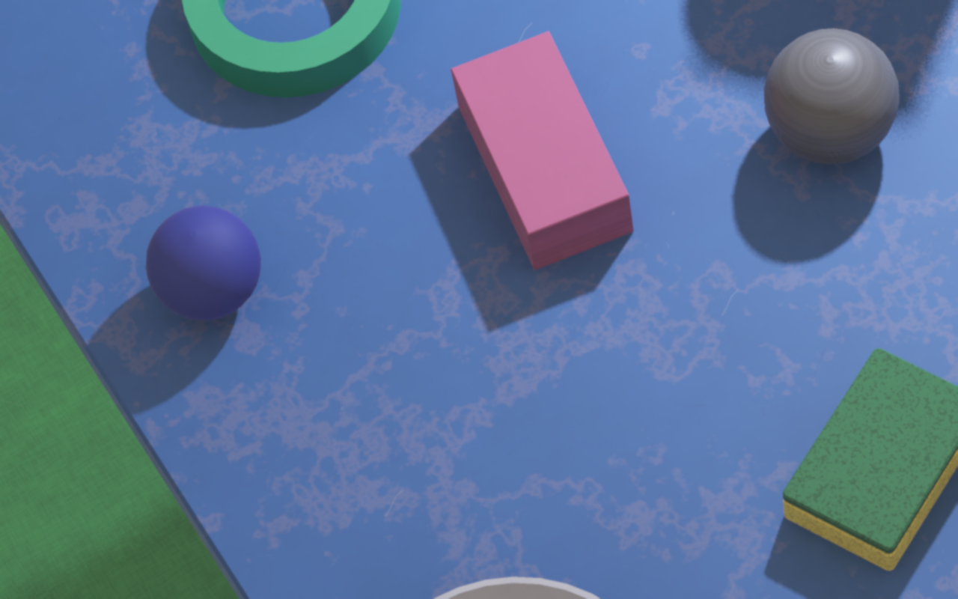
The spot at x=863, y=428 is at a depth of 1.57 meters.
Looking through the camera, the ball at x=203, y=263 is about 1.62 meters away.
In this image, the depth of the block at x=542, y=150 is roughly 1.65 meters.
The distance from the ball at x=203, y=263 to the sponge at x=879, y=460 is 0.34 meters.
Judging by eye, the sponge at x=879, y=460 is 1.56 meters from the camera.
The range from the camera to the spot at x=527, y=190 is 1.64 meters.
As the crow flies, the spot at x=468, y=84 to the block at x=542, y=150 is 0.06 meters.
